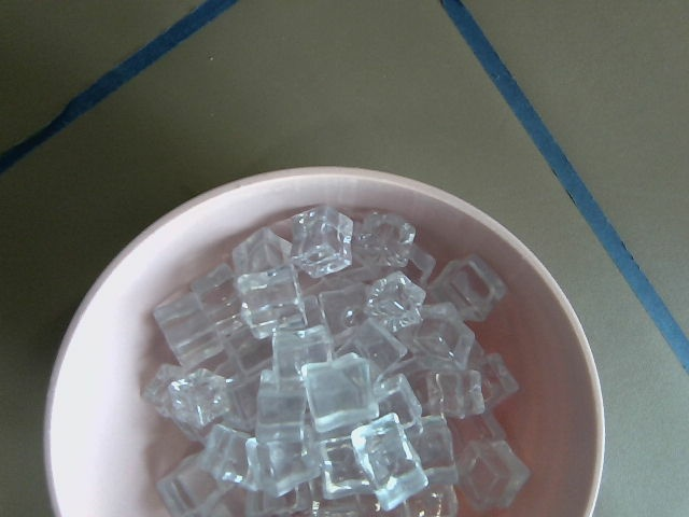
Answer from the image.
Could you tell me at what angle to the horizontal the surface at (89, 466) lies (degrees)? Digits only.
83
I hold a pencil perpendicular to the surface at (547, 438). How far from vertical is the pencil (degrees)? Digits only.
78
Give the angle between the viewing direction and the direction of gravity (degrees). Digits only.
5
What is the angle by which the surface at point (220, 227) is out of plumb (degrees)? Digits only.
12
